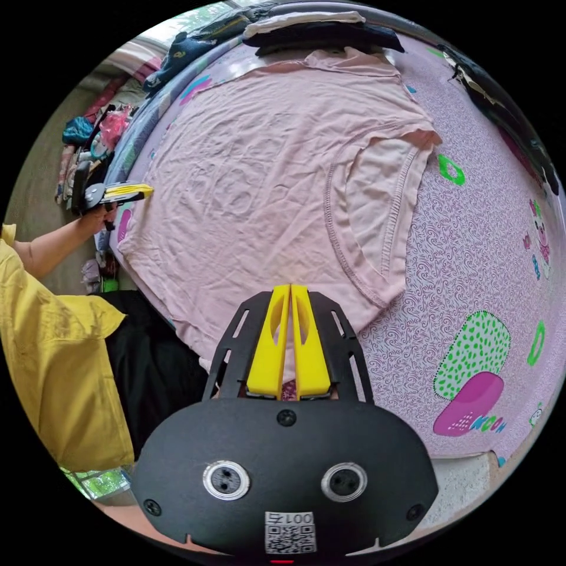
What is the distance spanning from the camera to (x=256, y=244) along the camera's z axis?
199mm

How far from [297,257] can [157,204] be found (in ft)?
1.12

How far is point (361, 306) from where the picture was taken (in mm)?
168

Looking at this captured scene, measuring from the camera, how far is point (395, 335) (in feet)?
0.52

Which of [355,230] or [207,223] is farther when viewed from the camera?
[207,223]

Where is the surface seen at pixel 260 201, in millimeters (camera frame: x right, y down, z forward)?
(-32, -109, 192)

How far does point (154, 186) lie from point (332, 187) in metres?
0.41

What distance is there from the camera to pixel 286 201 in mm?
183

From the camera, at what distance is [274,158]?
0.594 ft

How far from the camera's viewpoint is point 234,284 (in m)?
0.21

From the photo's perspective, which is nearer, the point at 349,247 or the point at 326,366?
the point at 326,366

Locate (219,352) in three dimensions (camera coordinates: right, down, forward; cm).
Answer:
(-3.1, 3.0, 7.2)

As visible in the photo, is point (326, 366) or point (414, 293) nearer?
point (326, 366)

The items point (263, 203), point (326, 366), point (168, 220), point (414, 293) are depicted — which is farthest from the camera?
point (168, 220)

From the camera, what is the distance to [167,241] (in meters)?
0.26

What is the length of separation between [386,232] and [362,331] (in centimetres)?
11.2

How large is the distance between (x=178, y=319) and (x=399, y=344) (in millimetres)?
334

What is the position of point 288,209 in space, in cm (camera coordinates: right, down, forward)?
(0.4, -9.3, 18.3)

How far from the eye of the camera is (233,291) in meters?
0.21

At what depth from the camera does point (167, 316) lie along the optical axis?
26.9cm

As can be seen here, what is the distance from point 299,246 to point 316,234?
0.02 metres

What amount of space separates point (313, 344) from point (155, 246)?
0.36 metres

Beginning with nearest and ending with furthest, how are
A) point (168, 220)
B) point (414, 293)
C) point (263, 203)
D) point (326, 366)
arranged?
1. point (326, 366)
2. point (414, 293)
3. point (263, 203)
4. point (168, 220)
